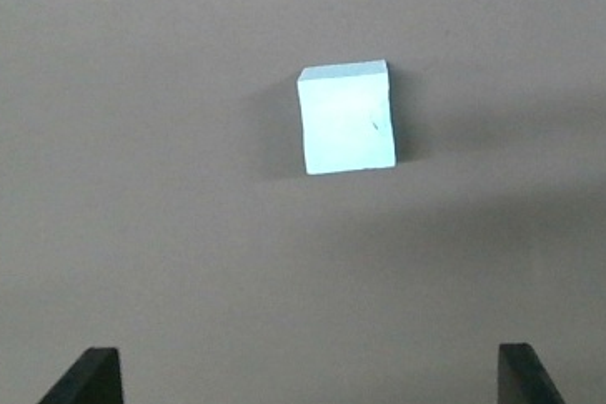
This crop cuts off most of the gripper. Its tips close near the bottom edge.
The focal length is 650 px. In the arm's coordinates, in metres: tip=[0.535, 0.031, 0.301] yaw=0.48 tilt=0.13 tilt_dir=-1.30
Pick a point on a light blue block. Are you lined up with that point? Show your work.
Light blue block: at (345, 112)
Going straight down, the gripper lands at: (347, 154)
Offset right in the picture ≈ -0.001 m
Offset up in the picture ≈ 0.028 m
Picture right, in the arm's axes = (cos(yaw), sin(yaw)) = (cos(0.48), sin(0.48)) = (0.887, 0.462)
Picture up, in the arm's axes = (-sin(yaw), cos(yaw)) = (-0.462, 0.887)
Move = offset right * picture right + offset up * picture up = -0.001 * (0.887, 0.462) + 0.028 * (-0.462, 0.887) = (-0.014, 0.024) m
Goal = tip + move = (0.535, 0.031) + (-0.014, 0.024) = (0.521, 0.055) m
Length of the move = sqrt((-0.014)^2 + 0.024^2) = 0.028 m
Lined up (within 0.02 m)? 0.028 >= 0.02, so no
